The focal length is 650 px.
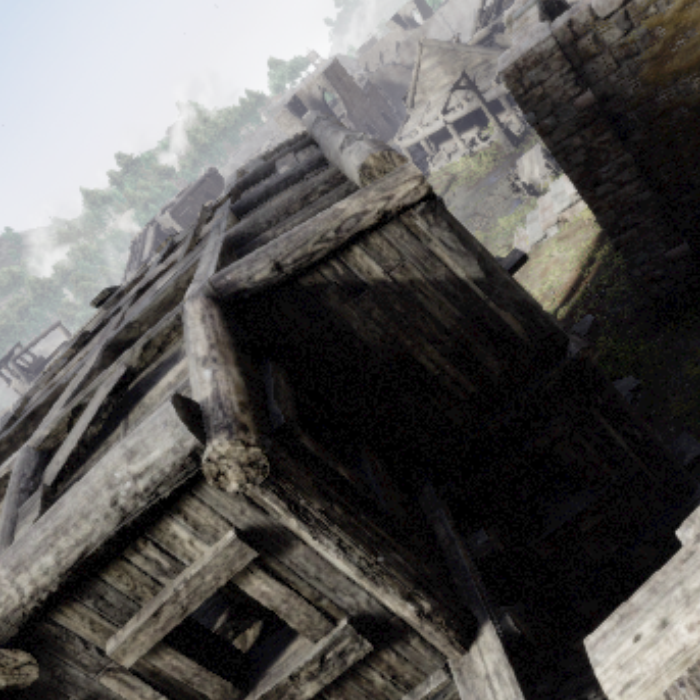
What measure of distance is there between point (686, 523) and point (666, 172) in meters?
13.1

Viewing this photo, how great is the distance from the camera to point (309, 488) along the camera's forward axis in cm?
471

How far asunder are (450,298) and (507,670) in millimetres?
3460

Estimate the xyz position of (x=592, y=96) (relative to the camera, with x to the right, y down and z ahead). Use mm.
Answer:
(5061, -5265, 13199)

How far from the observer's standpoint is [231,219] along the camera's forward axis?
32.5 ft

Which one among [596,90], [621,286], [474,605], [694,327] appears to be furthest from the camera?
[621,286]

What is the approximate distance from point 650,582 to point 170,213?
51.9m

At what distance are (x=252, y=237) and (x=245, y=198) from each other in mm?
2387

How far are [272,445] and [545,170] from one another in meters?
26.2

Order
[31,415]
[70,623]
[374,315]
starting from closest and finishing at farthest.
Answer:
[70,623] < [374,315] < [31,415]

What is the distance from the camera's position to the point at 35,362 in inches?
2688

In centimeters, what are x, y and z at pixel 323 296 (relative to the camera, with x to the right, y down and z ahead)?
(-25, -54, 657)

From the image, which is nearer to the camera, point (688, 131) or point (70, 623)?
point (70, 623)

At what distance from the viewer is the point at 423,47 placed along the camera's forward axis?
3843 cm

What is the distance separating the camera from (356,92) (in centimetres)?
6153

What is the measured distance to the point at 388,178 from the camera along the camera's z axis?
6.28 meters

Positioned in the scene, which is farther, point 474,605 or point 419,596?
point 474,605

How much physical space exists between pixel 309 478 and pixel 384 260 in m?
2.62

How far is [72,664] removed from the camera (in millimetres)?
4929

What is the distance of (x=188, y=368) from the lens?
5480 mm

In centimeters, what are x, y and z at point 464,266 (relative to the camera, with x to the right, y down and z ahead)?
(118, -86, 656)

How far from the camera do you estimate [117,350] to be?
8880mm

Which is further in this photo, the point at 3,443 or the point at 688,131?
the point at 688,131
